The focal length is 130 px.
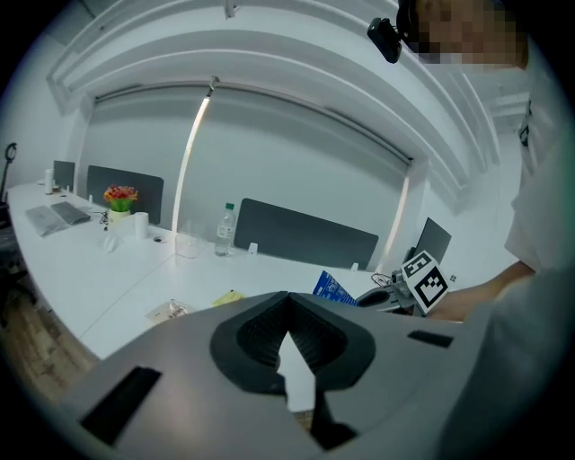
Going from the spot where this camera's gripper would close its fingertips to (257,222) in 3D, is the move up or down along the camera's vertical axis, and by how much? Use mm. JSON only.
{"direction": "up", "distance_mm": 73}

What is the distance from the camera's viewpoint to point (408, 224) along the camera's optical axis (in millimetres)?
926

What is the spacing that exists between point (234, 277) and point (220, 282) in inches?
2.31

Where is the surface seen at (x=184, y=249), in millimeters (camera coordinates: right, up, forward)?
(-367, -81, 415)

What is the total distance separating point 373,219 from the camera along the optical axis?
1013 mm

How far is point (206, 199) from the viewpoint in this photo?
0.81 m

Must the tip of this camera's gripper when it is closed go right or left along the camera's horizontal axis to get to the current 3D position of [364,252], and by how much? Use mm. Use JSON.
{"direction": "right", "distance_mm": 450}

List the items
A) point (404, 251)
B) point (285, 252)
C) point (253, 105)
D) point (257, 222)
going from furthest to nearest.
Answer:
point (404, 251)
point (253, 105)
point (285, 252)
point (257, 222)

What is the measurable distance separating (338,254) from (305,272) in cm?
23.6

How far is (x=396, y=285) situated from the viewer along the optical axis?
0.695ft

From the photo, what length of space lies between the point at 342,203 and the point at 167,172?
4.183 feet

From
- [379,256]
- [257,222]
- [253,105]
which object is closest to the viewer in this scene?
[257,222]

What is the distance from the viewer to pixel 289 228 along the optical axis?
0.63 m

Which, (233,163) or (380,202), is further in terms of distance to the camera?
(380,202)

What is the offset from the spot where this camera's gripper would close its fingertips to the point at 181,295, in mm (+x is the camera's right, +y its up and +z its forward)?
(-276, -120, 160)

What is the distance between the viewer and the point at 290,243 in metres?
0.65

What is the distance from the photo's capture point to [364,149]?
0.88m

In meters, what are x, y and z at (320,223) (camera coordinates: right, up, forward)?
(0.159, 0.017, 0.650)

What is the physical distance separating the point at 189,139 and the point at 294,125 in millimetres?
721

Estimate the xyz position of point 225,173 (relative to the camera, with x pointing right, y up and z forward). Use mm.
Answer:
(-402, 341, 798)

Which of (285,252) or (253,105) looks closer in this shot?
(285,252)

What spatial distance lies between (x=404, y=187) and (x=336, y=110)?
894 millimetres

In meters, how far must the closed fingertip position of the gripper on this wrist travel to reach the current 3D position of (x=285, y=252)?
0.55

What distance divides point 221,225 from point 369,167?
109.2cm

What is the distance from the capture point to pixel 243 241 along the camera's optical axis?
60.9 cm

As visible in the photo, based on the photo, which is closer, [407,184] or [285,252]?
[285,252]

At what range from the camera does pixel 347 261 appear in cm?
73.7
